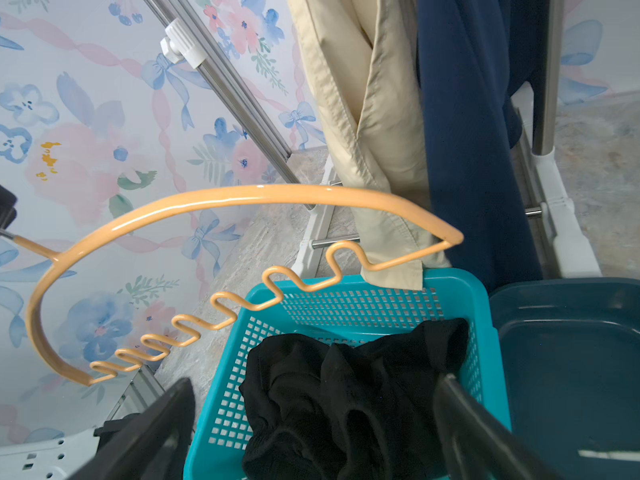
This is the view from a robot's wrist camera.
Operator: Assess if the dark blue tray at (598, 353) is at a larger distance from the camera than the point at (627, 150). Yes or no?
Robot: no
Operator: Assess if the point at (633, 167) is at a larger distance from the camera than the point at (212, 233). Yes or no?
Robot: no
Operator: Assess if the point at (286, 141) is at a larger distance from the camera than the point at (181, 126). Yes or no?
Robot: yes
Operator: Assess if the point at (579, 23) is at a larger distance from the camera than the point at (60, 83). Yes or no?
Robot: no
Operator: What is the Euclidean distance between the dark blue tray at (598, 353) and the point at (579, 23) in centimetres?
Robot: approximately 43.6cm
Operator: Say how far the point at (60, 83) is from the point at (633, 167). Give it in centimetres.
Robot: approximately 95.6cm
